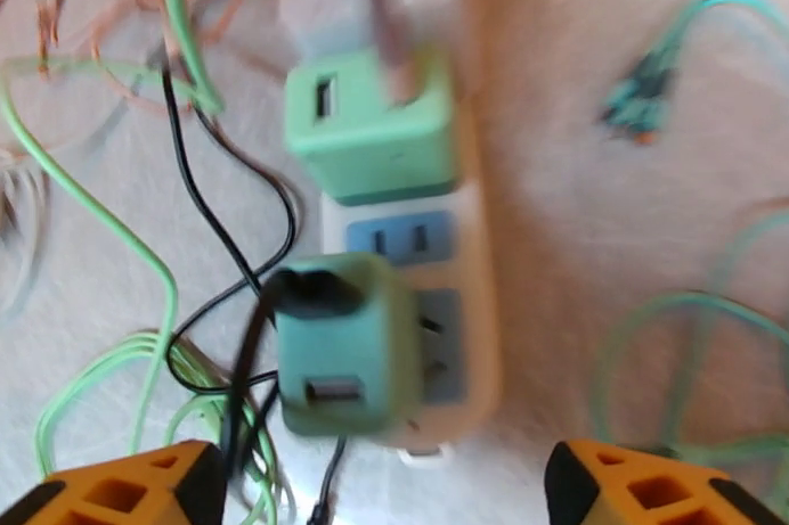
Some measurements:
Q: Compute the distance along the gripper's forward axis from the finger tips to the white strip at (471,298). Tell me briefly.
A: 2.1 inches.
Q: how far left-right is the green plug at (348,359) relative to the hand
Tell me briefly.
A: Roughly 0.4 inches to the left.
Q: In the gripper's own frame, what's the up/down move from the current aim to the green plug at (348,359)? Tell me briefly.
A: Roughly 0.7 inches up.
Q: How far must I translate sideways so my jaws align with the white strip at (471,298)? Answer in a sentence.
A: That's 0.9 inches to the right.
